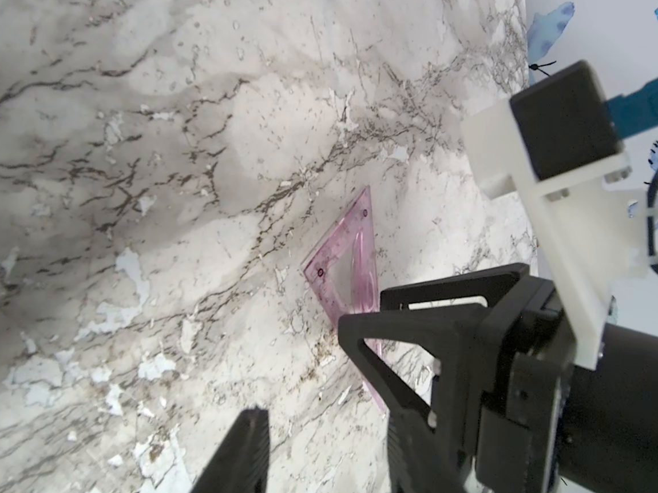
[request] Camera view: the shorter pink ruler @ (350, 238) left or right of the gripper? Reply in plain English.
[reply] In the photo, the shorter pink ruler @ (350, 238) is found to the right of the gripper.
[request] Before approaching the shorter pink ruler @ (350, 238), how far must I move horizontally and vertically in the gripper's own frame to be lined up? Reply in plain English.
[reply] The sideways and vertical offset from the gripper's axis to the shorter pink ruler @ (350, 238) is 1.4 centimeters to the right and 2.5 centimeters down.
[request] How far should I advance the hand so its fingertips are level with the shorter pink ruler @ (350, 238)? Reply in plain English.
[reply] For the fingertips to be even with the shorter pink ruler @ (350, 238), the arm must advance 12.8 centimeters.
